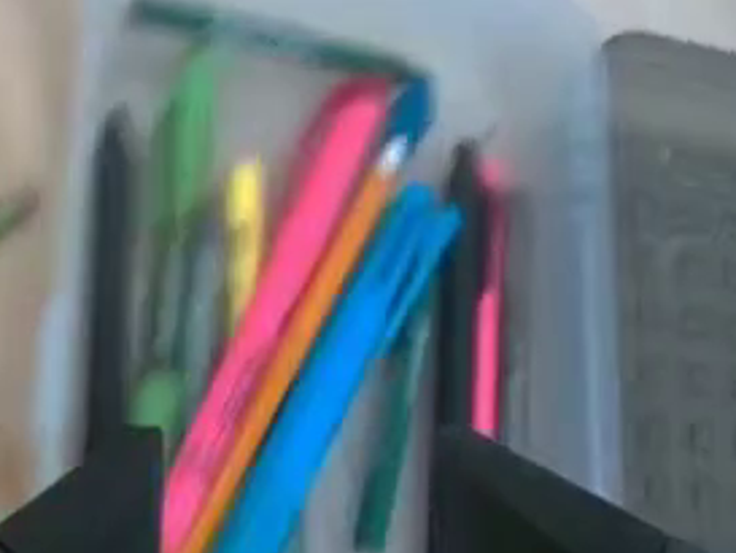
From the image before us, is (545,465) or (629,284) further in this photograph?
(629,284)

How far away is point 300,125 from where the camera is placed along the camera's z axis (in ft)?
0.77

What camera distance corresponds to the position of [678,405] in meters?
0.27

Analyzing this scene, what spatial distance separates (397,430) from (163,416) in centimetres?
6.1

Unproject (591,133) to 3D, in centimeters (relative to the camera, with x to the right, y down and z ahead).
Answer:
(5.5, -3.6, 23.4)

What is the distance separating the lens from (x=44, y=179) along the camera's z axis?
210mm

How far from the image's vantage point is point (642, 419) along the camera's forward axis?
26.6cm

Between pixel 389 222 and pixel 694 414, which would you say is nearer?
pixel 389 222

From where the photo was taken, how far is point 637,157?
284 millimetres

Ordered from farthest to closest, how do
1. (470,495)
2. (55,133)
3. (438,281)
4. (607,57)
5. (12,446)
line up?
1. (607,57)
2. (438,281)
3. (55,133)
4. (12,446)
5. (470,495)

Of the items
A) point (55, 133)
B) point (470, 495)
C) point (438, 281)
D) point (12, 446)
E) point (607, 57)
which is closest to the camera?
point (470, 495)

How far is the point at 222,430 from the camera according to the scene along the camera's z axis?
0.19 m

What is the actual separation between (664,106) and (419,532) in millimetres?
145

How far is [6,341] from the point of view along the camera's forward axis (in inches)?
7.75

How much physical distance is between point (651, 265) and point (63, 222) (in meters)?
0.17

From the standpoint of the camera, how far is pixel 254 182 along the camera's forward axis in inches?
8.68

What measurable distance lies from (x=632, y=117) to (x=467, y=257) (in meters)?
0.07

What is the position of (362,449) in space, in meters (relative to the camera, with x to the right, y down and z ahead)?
(-0.002, 0.044, 0.223)

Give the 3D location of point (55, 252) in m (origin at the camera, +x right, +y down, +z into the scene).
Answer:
(-0.077, -0.006, 0.207)

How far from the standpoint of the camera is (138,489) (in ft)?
0.28

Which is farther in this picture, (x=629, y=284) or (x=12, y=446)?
(x=629, y=284)

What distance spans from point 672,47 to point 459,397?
11.8 cm

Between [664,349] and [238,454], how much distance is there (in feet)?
0.47
